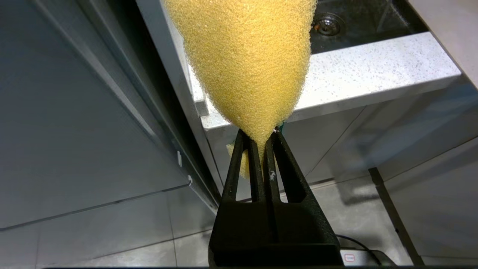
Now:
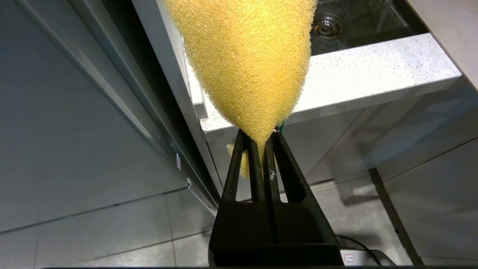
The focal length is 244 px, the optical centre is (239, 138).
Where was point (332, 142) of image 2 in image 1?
[333, 141]
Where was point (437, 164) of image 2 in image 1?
[437, 164]
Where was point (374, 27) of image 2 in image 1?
[374, 26]
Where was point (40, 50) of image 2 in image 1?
[45, 46]
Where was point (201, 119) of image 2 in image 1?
[202, 117]
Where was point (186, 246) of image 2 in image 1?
[187, 245]
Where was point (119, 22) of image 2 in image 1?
[122, 19]
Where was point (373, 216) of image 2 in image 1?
[373, 216]
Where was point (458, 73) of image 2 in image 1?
[458, 71]
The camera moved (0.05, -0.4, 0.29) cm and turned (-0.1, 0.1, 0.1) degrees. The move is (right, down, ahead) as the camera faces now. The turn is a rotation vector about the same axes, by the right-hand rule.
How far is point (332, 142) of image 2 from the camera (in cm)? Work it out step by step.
In image 1: (333, 141)
Lens distortion: small
Without the rotation = (333, 141) rotated by (0.1, -0.1, -0.1) degrees = (333, 140)
Shift in y = 140 - 142 = -2 px, too small to triangulate
Depth by eye: about 61.8 cm
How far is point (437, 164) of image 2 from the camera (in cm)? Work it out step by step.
In image 1: (437, 164)
Lens distortion: small
Without the rotation = (437, 164) rotated by (0.1, -0.1, -0.1) degrees = (436, 163)
Shift in x = 436 - 437 = -1 px, too small to triangulate
Depth by eye: about 77.8 cm
